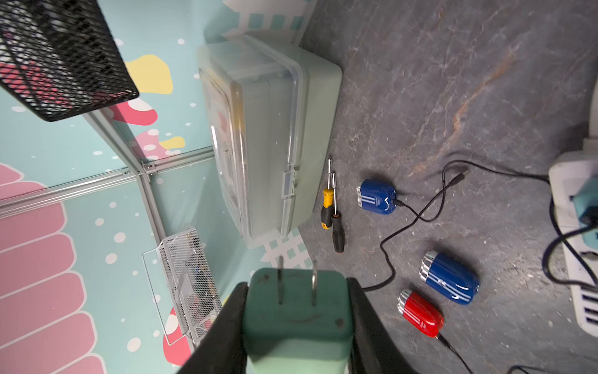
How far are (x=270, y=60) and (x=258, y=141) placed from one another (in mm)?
123

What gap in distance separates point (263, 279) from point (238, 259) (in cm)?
71.4

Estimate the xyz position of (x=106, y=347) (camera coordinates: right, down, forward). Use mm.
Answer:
(-507, 419, 564)

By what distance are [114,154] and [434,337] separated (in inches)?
33.87

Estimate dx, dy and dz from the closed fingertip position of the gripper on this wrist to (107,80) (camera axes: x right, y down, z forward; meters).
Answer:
(-0.187, -0.144, 0.113)

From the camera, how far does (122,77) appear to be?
0.707 feet

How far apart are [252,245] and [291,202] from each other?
168 mm

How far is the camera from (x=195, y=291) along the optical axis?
0.544 meters

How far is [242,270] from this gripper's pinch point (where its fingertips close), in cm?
70.8

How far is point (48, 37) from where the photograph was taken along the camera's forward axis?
159 millimetres

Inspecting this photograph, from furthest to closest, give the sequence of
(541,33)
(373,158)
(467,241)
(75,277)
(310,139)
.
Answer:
(75,277), (310,139), (373,158), (467,241), (541,33)

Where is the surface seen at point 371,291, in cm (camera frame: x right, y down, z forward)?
(19.1, 25.2, 51.2)

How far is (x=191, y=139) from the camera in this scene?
0.707 m

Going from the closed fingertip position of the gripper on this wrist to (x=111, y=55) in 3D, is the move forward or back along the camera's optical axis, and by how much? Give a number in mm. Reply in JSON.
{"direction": "forward", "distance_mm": 97}

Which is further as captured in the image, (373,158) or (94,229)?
(94,229)

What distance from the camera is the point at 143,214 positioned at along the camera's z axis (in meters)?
0.679

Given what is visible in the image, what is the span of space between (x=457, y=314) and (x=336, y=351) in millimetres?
393

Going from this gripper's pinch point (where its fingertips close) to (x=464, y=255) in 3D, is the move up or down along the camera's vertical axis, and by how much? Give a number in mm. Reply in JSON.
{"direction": "down", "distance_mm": 49}

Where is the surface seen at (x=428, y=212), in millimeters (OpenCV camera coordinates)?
(212, 45, 329)

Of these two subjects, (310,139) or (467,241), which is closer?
(467,241)

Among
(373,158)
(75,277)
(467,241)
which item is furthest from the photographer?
(75,277)

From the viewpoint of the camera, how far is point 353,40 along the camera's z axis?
0.352m

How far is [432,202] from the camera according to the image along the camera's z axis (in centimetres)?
31.8

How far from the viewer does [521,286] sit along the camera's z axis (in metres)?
0.257

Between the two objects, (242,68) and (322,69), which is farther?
(322,69)

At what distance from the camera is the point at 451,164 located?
0.925ft

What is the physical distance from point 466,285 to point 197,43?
59.3cm
